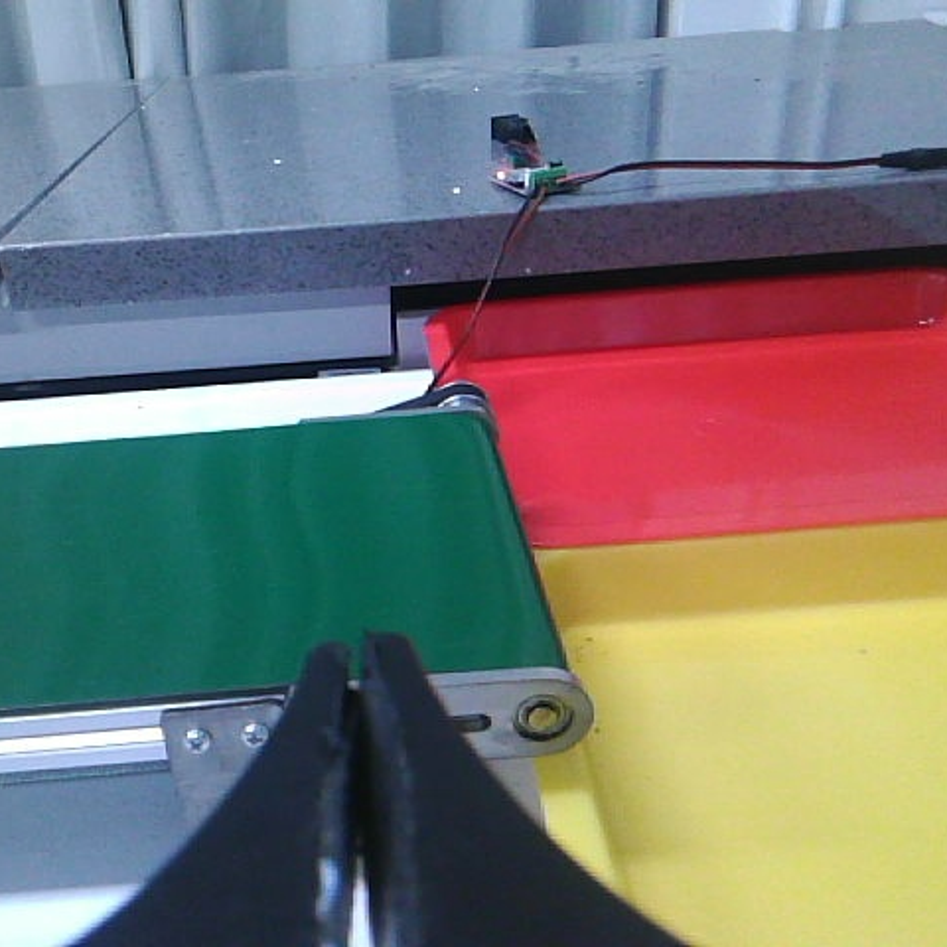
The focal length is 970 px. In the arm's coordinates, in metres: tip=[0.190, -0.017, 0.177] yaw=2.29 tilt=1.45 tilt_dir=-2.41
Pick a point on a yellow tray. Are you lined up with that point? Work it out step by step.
Yellow tray: pixel (778, 784)
Going straight down, the gripper lands: below the picture
Gap right in the picture ≈ 0.114 m
Gap up in the picture ≈ 0.134 m
Picture right, in the arm's axes = (cos(yaw), sin(yaw)) = (cos(2.29), sin(2.29)) = (-0.659, 0.752)
Picture up, in the arm's axes = (-sin(yaw), cos(yaw)) = (-0.752, -0.659)
Move = gap right × picture right + gap up × picture up = 0.114 × (-0.659, 0.752) + 0.134 × (-0.752, -0.659) = (-0.176, -0.003) m
Target = tip + move = (0.190, -0.017) + (-0.176, -0.003) = (0.014, -0.020) m
Length of the move = √((-0.176)² + (-0.003)²) = 0.176 m
Lined up (within 0.02 m)? 0.176 ≥ 0.02, so no
